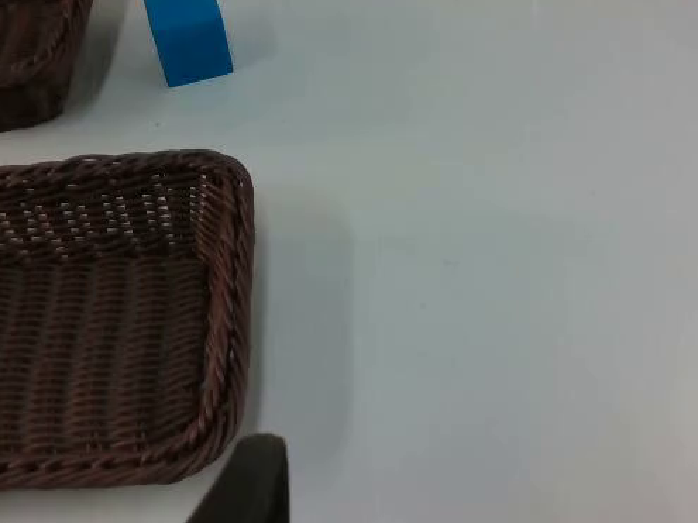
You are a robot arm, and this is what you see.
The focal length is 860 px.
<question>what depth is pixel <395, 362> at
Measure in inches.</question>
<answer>17.9</answer>
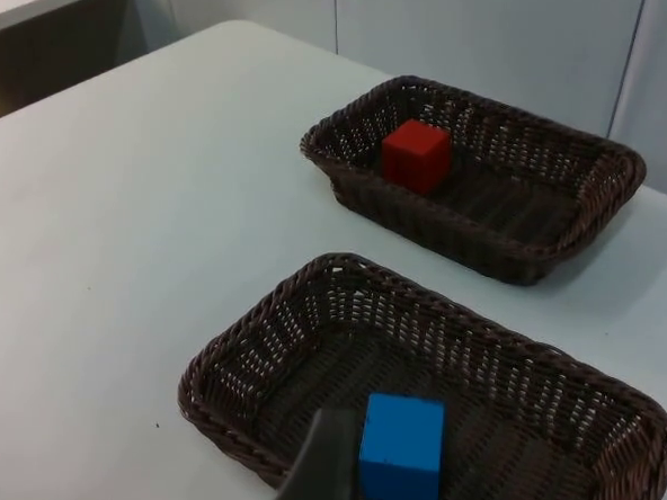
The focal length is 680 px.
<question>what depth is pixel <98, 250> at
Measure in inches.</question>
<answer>26.5</answer>
